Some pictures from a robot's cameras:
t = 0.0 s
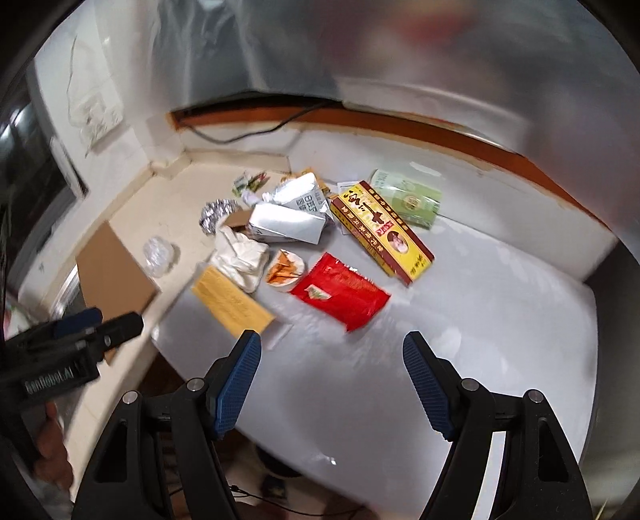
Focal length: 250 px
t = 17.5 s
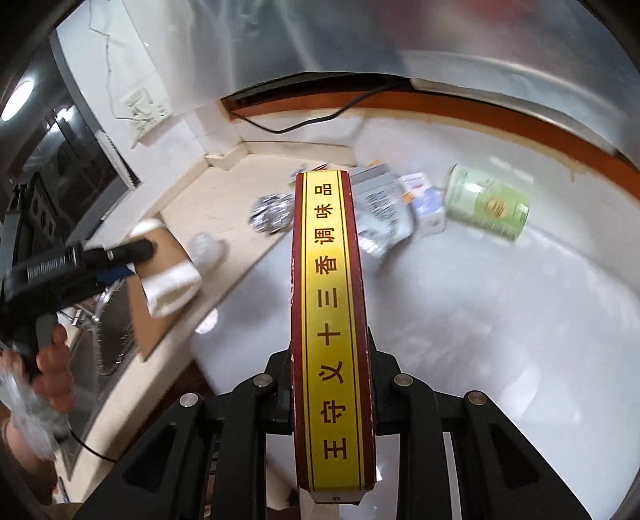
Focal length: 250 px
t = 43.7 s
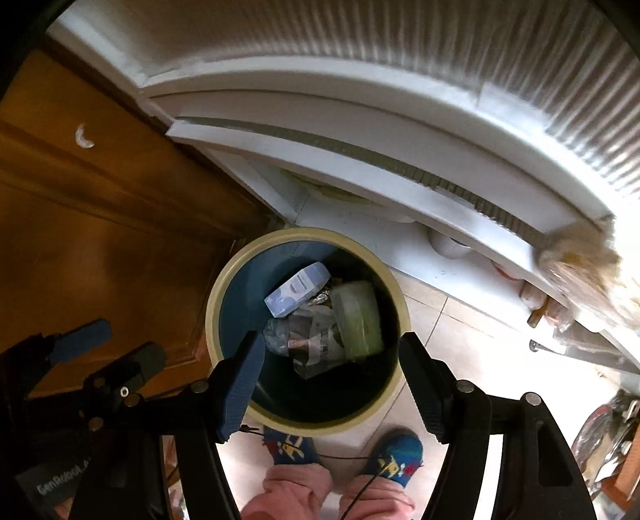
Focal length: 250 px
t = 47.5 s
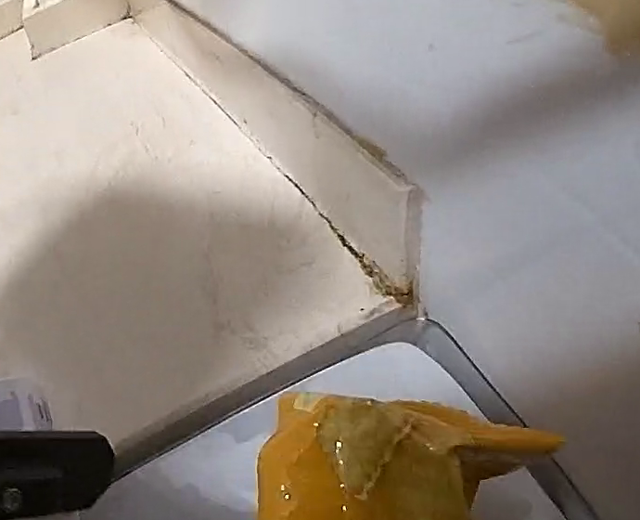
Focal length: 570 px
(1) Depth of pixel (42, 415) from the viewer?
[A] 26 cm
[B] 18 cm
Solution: B
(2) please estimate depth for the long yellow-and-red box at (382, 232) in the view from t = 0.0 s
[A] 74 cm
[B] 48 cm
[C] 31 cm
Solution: C
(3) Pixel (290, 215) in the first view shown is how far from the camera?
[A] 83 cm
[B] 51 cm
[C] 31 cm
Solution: C
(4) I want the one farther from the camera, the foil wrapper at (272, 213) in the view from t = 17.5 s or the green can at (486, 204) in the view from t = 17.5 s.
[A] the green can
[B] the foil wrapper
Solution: B
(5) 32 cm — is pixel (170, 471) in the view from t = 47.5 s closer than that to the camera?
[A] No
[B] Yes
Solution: B
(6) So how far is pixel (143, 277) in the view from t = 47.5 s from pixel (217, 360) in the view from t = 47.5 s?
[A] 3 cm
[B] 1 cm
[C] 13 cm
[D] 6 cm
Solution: D
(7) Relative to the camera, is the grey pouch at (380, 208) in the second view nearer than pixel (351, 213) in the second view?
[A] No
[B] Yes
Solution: A
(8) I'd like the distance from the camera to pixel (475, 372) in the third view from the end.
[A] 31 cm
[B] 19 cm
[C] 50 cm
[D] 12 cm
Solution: B
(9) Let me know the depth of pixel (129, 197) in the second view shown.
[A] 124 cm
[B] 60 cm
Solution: B
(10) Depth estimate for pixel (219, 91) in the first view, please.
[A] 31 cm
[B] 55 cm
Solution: A
